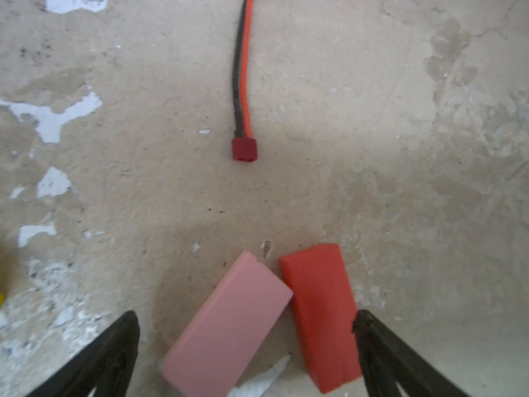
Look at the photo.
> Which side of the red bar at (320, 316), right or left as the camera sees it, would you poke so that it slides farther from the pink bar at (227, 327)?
left
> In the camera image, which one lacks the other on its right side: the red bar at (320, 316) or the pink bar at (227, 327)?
the red bar
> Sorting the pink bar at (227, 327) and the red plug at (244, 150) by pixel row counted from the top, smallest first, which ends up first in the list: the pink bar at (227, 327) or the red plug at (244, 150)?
the red plug
